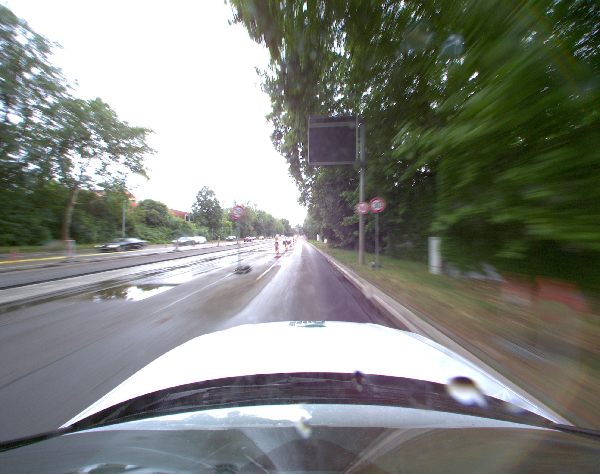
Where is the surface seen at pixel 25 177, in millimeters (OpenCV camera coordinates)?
(-26305, -5391, 21154)

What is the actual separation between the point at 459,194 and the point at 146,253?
2253cm

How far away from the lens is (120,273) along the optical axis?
392 inches

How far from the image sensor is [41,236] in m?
21.9

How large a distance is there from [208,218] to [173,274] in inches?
2147

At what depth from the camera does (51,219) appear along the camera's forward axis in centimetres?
2299

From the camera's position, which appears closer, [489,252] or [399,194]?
[489,252]

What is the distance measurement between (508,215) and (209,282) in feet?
29.6

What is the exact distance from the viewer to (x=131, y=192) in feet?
87.2

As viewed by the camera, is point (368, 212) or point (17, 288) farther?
point (368, 212)

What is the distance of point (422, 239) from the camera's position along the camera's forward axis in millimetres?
11529

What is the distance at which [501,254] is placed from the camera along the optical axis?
5836mm

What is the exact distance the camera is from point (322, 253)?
21787mm

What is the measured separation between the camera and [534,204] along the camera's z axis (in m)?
5.38

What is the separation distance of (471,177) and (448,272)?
3.23 metres

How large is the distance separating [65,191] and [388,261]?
34.0 m

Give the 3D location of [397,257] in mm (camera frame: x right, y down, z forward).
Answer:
(5159, 1161, 12437)

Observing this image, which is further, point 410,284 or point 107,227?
point 107,227

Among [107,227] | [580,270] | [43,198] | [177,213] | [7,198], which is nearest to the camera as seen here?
[580,270]

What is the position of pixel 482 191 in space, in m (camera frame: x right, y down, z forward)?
(5.90, -1.43, 7.44)

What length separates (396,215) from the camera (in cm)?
1241

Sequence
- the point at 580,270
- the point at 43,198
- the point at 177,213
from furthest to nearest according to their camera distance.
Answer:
the point at 177,213
the point at 43,198
the point at 580,270

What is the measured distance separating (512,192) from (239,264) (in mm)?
11986
